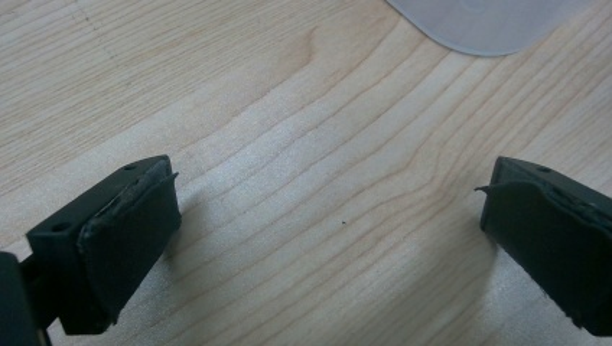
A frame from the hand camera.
> Looking at this photo, what's the depth of point x=54, y=147 (m)?
0.104
> Now determine: point x=184, y=290 or point x=129, y=55, which is farther from the camera?
point x=129, y=55
> Please compute the straight-line distance between point x=54, y=147 and point x=184, y=290. In m, please.
0.067
> Next: point x=295, y=257 or point x=97, y=98, which is closer to the camera?
point x=295, y=257
> does point x=400, y=198 exceed 0.07m in distance from the camera
True or false?
true
> In this picture, how far from the camera is point x=231, y=245 (m)?
0.092
> In three-dimensional space, how far apart are point x=400, y=198 and point x=231, y=245 (m)?
0.053
